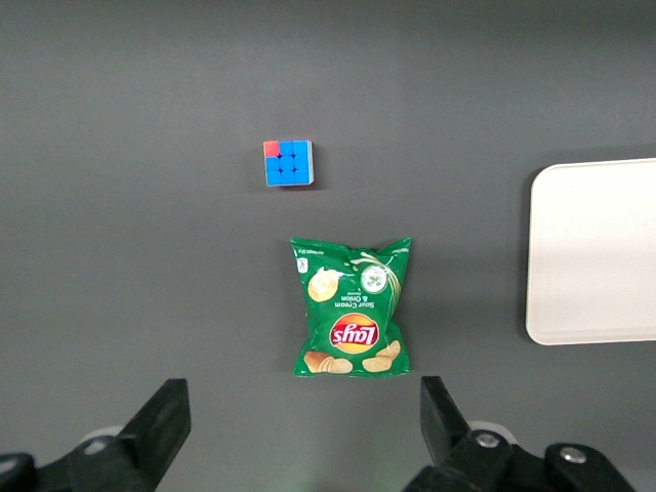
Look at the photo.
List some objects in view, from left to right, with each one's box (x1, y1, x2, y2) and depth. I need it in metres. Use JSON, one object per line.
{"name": "blue puzzle cube", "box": [263, 140, 314, 187], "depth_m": 0.495}
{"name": "green chip bag", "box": [291, 238, 411, 377], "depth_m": 0.532}
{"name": "white tray", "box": [526, 159, 656, 344], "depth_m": 0.565}

